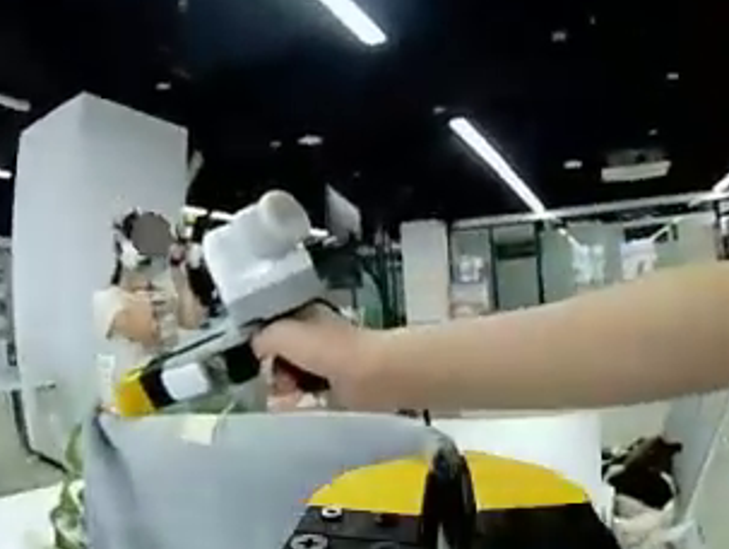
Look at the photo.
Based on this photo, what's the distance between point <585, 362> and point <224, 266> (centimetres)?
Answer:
22.4 centimeters
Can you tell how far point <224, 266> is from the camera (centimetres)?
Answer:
30.9 centimeters
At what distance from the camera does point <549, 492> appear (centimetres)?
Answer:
8.7 centimeters
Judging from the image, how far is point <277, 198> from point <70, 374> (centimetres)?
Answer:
323.5 centimeters
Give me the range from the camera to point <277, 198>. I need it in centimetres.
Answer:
31.3 centimeters
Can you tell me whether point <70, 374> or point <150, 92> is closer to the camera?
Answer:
Point <70, 374>
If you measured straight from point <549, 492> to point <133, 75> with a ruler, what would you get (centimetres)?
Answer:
386.3 centimeters
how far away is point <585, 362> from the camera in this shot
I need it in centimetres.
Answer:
27.4 centimeters
